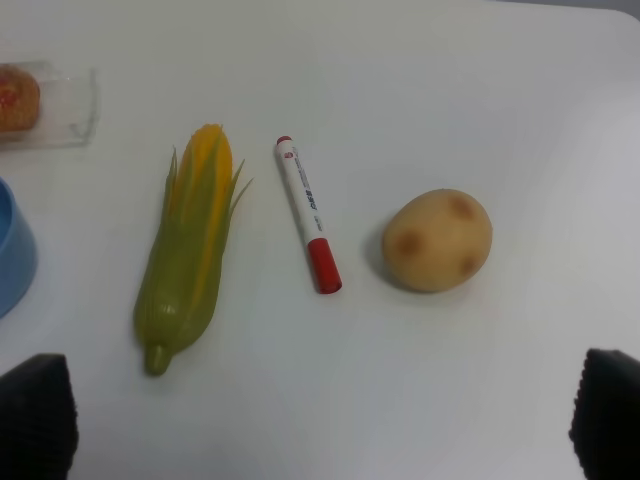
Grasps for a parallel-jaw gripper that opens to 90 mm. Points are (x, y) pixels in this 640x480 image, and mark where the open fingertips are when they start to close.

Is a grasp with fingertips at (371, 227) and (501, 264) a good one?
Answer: Yes

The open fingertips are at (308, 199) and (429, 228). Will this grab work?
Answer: No

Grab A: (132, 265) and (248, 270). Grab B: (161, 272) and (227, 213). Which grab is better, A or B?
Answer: A

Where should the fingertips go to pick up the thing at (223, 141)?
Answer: [[150, 238], [241, 245]]

